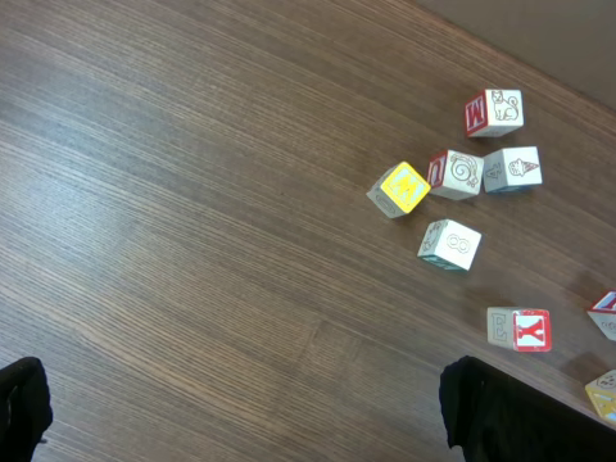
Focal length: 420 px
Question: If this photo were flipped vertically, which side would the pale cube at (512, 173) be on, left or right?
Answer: Right.

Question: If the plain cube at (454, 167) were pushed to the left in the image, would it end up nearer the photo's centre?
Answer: Yes.

